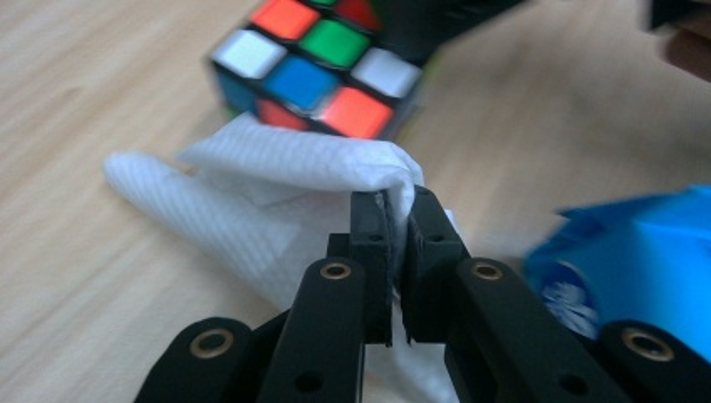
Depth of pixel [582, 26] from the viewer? 8.1 inches
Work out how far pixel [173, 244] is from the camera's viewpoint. 5.5 inches
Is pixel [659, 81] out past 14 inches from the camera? no
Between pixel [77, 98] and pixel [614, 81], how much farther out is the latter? 1.5 inches
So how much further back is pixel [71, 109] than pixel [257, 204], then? 1.7 inches
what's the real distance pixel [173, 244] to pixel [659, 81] 10.1 inches
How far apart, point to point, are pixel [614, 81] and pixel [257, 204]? 7.9 inches
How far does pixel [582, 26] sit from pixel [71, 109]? 10.5 inches
